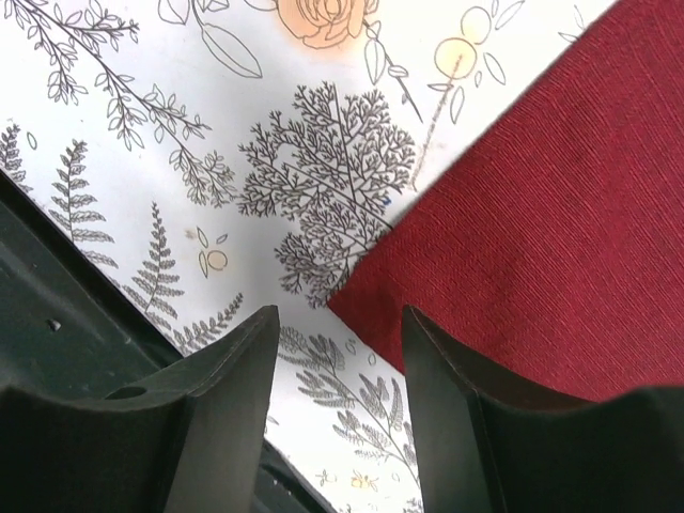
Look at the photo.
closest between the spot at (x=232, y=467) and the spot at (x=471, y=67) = the spot at (x=232, y=467)
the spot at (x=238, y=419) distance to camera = 0.09 meters
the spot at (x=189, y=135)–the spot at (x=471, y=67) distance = 0.09 meters
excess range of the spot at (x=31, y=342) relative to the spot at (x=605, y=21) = 0.04 meters
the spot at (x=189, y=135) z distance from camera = 0.13 meters
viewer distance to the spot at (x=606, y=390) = 0.18 meters
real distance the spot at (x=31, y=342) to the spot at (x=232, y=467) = 0.12 meters
